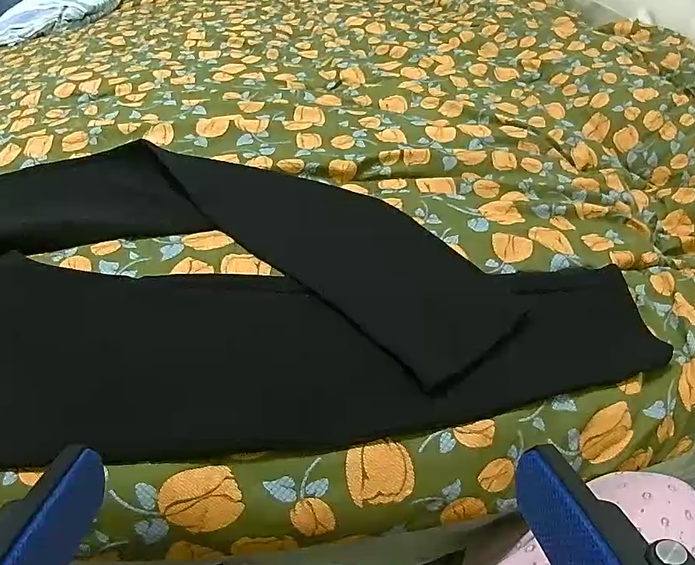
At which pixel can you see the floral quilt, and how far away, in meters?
(457,112), 0.723 meters

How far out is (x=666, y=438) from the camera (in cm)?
33.8

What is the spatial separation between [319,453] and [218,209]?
0.288 metres

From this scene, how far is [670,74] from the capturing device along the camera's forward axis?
27.24 inches

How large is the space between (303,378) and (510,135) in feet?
1.627

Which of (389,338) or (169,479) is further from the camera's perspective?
(389,338)

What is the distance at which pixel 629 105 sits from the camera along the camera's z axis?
68.4cm

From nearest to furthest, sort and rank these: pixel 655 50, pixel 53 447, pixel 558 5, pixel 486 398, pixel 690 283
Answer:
pixel 53 447, pixel 486 398, pixel 690 283, pixel 655 50, pixel 558 5

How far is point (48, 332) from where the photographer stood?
0.350 m

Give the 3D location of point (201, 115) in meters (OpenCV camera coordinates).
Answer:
(-0.209, -0.246, 0.657)

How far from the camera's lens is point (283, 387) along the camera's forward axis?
1.112ft

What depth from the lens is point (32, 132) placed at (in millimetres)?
625

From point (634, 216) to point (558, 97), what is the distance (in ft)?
1.125

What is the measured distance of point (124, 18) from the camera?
3.843ft

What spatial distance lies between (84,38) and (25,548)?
1.361 metres

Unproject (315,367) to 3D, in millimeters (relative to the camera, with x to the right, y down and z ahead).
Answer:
(-24, 63, 355)

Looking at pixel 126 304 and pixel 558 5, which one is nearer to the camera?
pixel 126 304

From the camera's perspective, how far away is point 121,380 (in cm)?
32.8
